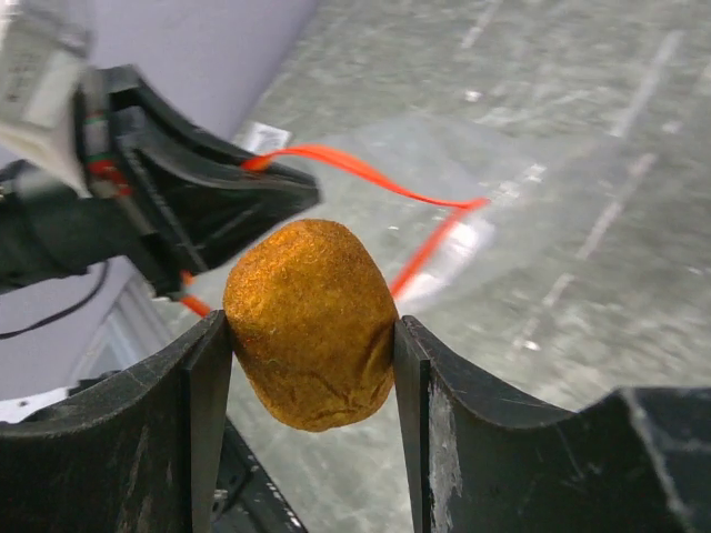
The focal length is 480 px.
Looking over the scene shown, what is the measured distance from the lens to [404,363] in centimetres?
13.2

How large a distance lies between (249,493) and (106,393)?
1.492 feet

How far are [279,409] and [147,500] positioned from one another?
0.217 ft

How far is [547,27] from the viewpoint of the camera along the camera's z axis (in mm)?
468

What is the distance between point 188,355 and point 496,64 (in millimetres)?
474

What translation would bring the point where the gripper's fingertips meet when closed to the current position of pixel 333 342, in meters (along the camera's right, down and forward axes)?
(0.006, 0.003, -0.013)

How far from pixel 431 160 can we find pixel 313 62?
0.266 meters

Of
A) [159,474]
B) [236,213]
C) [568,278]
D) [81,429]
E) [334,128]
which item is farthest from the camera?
[334,128]

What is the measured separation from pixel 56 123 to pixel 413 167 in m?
0.381

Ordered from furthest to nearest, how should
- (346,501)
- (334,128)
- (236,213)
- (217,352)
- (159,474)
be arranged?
(334,128) → (346,501) → (236,213) → (217,352) → (159,474)

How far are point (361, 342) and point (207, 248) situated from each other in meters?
0.139

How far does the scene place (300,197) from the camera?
27.0cm

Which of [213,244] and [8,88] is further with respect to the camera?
[213,244]

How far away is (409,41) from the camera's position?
56.4 cm

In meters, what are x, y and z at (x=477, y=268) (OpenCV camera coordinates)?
(0.106, 0.001, 0.429)

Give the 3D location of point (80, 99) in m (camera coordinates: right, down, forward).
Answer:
(-0.116, -0.070, 0.196)

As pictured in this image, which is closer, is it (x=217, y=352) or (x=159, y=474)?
(x=159, y=474)

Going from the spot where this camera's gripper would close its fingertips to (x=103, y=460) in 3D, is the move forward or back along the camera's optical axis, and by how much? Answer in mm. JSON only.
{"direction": "back", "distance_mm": 85}

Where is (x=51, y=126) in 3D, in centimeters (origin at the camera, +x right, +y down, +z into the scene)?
(-10.7, -4.9, 16.3)

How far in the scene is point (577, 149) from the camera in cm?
41.4

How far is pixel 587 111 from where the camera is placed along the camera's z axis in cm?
41.9

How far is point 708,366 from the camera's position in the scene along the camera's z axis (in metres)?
0.321

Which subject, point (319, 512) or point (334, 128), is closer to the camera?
point (319, 512)

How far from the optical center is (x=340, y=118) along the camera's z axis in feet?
1.923

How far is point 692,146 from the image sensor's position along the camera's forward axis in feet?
1.205

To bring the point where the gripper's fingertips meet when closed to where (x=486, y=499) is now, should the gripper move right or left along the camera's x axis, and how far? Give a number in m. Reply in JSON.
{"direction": "right", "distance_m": 0.030}

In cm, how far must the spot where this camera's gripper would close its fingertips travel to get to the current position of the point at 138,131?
11.2
